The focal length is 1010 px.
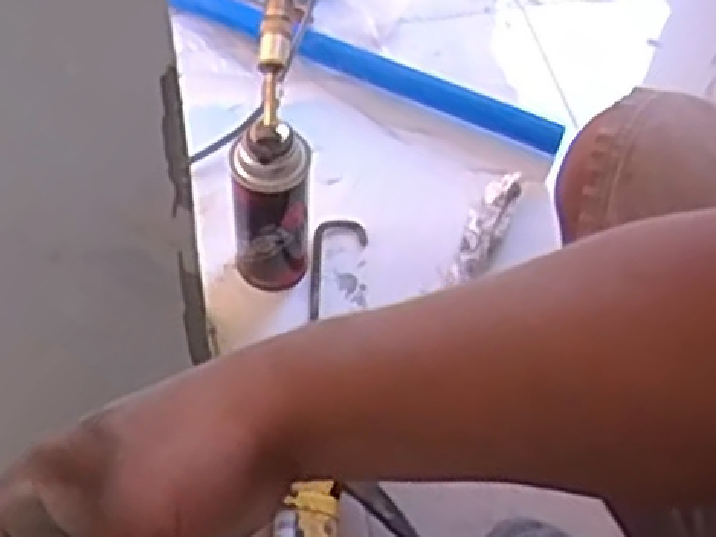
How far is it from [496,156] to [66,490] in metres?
0.736

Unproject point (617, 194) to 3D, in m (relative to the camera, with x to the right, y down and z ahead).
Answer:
(0.148, -0.044, 0.593)

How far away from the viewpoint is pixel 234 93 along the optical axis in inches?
41.56

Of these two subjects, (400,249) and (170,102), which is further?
(400,249)

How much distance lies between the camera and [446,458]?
1.307ft

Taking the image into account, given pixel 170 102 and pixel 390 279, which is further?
pixel 390 279

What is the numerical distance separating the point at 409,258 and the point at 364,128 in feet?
0.531

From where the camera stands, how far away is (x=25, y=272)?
1.788 feet

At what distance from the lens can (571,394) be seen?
378 mm

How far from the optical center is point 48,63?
1.350 ft

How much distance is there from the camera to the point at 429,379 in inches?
14.88

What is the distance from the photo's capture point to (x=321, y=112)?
1.052 metres

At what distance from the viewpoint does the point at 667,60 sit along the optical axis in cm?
114.0

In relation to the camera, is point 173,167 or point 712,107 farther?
point 712,107

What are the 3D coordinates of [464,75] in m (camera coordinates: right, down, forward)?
(0.120, -0.220, 1.136)

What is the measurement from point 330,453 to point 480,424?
0.187 ft

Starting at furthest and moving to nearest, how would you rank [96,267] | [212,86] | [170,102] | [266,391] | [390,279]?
[212,86] → [390,279] → [96,267] → [170,102] → [266,391]

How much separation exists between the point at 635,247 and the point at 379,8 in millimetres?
810

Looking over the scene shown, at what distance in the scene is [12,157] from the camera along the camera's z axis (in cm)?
45.3

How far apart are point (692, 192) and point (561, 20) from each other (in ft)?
2.040

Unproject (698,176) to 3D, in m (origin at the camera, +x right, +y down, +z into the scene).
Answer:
(0.188, -0.053, 0.574)

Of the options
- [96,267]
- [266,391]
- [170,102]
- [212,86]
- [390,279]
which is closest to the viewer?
[266,391]
